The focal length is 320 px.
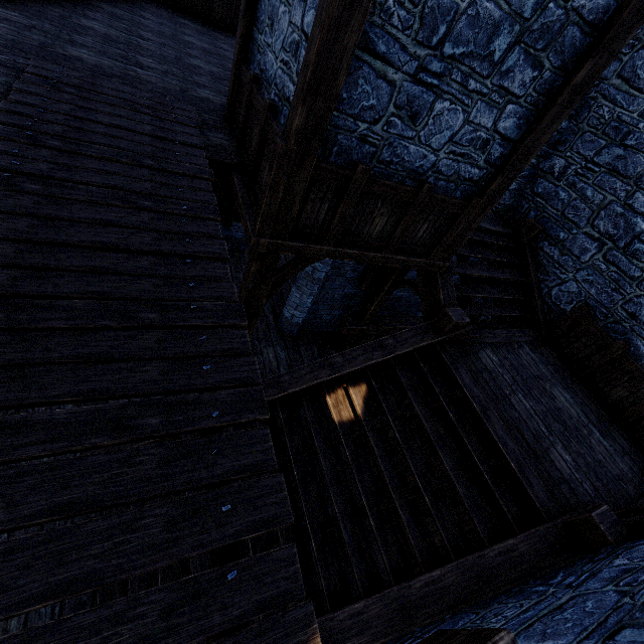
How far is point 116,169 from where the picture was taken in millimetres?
3307

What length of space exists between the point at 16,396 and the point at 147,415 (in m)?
0.63

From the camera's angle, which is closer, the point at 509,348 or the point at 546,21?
the point at 546,21

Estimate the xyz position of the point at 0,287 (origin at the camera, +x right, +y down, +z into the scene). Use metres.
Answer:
(-2.04, -0.22, 2.05)

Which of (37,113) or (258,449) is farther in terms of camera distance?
(37,113)

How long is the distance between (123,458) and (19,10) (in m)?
8.36

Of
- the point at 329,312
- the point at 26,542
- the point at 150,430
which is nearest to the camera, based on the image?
the point at 26,542

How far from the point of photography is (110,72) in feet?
17.3

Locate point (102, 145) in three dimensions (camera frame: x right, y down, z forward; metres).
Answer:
(-2.40, -1.92, 3.51)

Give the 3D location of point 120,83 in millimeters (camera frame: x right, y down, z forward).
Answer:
(-3236, -3833, 5164)

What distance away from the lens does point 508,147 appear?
416 cm

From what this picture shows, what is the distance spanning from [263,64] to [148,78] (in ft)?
8.93

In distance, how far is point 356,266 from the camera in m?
7.25

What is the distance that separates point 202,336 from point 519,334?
6.60 meters

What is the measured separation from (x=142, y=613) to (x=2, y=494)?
813 mm

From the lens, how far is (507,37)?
10.3ft

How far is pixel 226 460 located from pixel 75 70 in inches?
249

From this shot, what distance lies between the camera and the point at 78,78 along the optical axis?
431 centimetres

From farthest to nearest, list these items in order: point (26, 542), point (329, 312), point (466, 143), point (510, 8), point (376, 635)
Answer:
1. point (329, 312)
2. point (466, 143)
3. point (376, 635)
4. point (510, 8)
5. point (26, 542)

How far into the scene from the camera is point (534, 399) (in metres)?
5.48

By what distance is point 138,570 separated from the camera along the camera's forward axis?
1437 mm

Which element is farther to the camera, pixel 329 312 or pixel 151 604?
pixel 329 312

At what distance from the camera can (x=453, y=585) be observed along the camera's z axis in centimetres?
352
